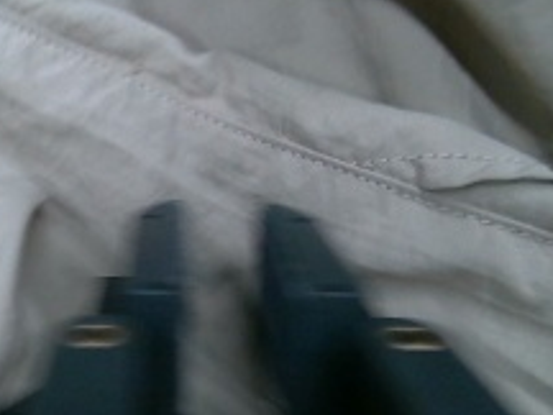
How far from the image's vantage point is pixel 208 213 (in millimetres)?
113

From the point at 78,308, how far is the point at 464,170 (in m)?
0.079

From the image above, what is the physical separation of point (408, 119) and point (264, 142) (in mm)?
30

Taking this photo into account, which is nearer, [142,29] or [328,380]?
[328,380]

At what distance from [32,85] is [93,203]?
2.8 cm

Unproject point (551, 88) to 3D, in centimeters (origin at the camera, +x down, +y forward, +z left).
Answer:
(-2.7, 14.1, -6.2)

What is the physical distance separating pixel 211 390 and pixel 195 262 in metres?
0.025

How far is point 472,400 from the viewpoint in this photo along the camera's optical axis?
6.3cm

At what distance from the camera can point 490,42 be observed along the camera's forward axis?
0.144 m

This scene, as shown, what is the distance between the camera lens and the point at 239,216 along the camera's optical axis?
11.4cm

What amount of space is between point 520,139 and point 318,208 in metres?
0.057

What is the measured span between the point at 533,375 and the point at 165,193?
76 millimetres

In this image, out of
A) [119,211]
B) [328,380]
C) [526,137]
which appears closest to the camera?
[328,380]

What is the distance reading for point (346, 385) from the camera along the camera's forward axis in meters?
0.077

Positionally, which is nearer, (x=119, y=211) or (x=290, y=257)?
(x=290, y=257)

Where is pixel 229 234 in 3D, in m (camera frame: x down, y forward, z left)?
(0.005, 0.112, 0.010)

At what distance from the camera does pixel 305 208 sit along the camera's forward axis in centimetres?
11.5

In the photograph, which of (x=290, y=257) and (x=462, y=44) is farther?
(x=462, y=44)

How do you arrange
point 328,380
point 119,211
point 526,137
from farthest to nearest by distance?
point 526,137, point 119,211, point 328,380

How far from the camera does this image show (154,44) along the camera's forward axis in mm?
120

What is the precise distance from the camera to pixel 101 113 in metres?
0.110

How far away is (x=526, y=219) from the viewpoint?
0.116m

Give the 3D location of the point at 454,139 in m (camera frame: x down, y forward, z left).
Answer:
(-0.013, 0.120, -0.035)
